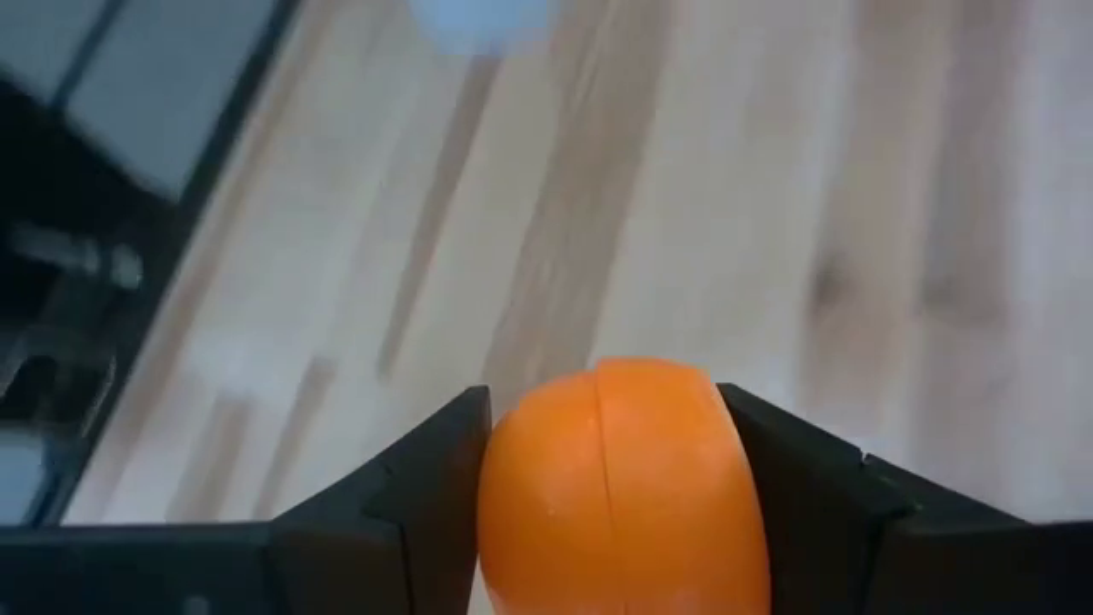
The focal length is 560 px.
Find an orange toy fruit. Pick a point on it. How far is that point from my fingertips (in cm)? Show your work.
Where the fingertips would meet: pixel (603, 406), depth ≈ 10.9 cm
Orange toy fruit: pixel (620, 518), depth ≈ 7.5 cm
Forward = object depth - fingertip depth = 7.5 - 10.9 = -3.4 cm
Right of the fingertips ≈ -0.1 cm
Down from the fingertips ≈ 0.9 cm
Straight-line distance = √(forward² + right² + down²) = √((-3.4)² + (-0.1)² + 0.9²) = 3.5 cm
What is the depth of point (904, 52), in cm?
25.6
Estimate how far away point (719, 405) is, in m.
0.09
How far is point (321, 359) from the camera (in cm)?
26.4
